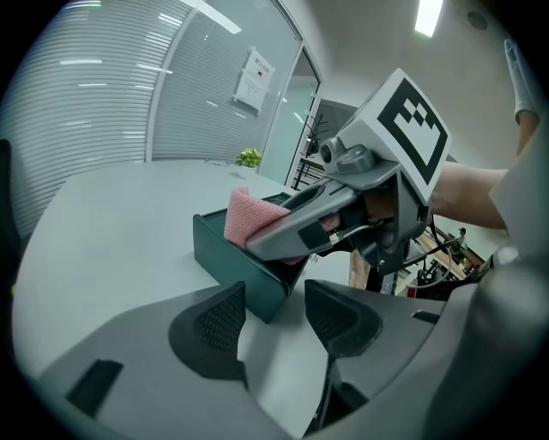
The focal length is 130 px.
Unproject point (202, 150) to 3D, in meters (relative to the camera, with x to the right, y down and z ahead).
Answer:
(-0.494, -0.469, 0.756)

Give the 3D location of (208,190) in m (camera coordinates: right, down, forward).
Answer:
(-0.210, -0.093, 0.378)

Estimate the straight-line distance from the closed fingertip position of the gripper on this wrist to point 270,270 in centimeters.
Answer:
1.4

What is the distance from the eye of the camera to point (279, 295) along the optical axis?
0.324ft

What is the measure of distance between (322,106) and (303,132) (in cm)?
87.5

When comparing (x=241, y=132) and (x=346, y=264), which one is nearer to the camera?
(x=346, y=264)

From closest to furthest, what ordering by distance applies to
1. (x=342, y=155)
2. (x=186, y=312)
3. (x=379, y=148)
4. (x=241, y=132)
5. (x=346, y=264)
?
(x=186, y=312) < (x=379, y=148) < (x=342, y=155) < (x=346, y=264) < (x=241, y=132)

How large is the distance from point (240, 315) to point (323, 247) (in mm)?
81

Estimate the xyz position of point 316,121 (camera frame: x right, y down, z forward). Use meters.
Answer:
(0.677, -1.603, 1.772)

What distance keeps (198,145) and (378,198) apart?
3.205 feet

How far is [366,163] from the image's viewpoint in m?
0.09

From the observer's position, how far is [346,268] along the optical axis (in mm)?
239

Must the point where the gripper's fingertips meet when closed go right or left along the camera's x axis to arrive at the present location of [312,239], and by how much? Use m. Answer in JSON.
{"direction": "right", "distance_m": 0.023}

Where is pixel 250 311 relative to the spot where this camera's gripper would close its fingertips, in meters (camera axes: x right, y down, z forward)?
(-0.035, 0.048, 0.015)

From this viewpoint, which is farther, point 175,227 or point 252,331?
point 175,227

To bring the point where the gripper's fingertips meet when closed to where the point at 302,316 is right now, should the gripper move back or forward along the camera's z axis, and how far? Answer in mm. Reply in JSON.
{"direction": "forward", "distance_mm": 24}

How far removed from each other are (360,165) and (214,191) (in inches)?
15.73

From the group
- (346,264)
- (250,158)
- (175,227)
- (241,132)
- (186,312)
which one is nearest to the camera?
(186,312)

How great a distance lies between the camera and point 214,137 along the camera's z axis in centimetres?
78.0

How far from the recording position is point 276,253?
115 millimetres

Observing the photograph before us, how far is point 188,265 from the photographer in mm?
149

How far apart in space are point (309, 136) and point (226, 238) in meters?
2.34

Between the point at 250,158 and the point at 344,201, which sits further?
the point at 250,158

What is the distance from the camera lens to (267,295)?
10.6cm

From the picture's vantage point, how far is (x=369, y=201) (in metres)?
0.10

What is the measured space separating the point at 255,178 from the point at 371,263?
675 millimetres

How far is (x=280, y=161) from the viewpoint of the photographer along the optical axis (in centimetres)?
187.2
